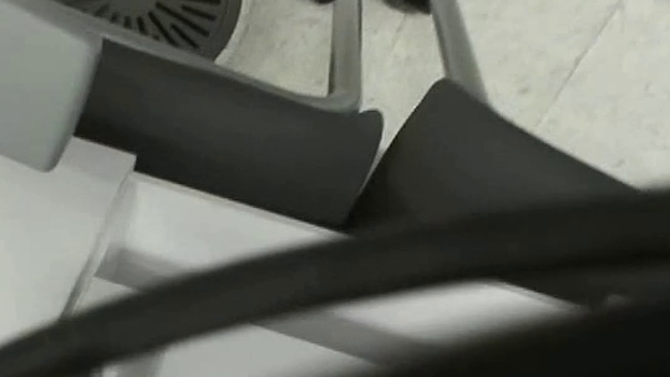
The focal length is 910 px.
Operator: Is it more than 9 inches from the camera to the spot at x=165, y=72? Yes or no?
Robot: yes
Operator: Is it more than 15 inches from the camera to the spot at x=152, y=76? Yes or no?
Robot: yes
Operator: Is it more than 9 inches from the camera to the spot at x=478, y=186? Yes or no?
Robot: yes
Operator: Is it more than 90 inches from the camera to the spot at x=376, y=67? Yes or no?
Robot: no
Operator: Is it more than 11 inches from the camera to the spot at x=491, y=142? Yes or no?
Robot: yes
